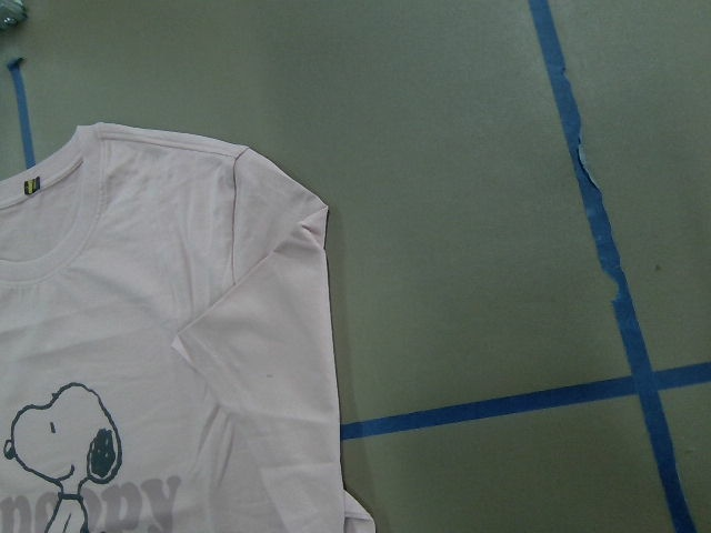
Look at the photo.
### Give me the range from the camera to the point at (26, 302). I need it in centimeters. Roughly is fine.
~42 centimeters.

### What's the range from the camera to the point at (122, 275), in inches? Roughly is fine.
~15 inches.

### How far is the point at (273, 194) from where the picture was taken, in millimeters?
~346 millimeters.

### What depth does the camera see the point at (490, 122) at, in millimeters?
~303 millimeters.

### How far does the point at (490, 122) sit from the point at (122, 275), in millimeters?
~282 millimeters.

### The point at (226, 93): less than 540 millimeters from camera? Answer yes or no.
Yes.

